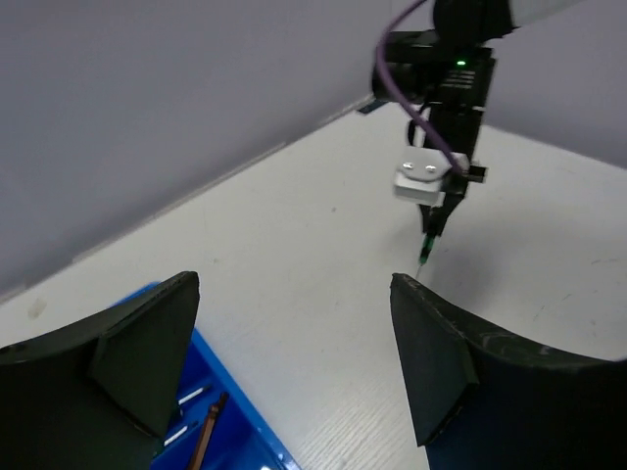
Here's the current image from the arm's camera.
At what distance from the camera does the brown hex key at column 204, row 443 appear in centimetres?
Approximately 33.3 cm.
From the camera, how far is the screwdriver at column 428, row 248 in centimetres?
Approximately 47.5 cm.
distance camera the point at column 88, row 64
Report lengths in centimetres.
Approximately 53.1 cm.
The point at column 259, row 454 or the point at column 372, row 213: which one is nearer the camera?
The point at column 259, row 454.
Looking at this photo, what's the depth of the point at column 381, row 264 in centimetres?
Approximately 54.2 cm.
The point at column 590, row 124 — depth in centimetres?
Approximately 68.8 cm.
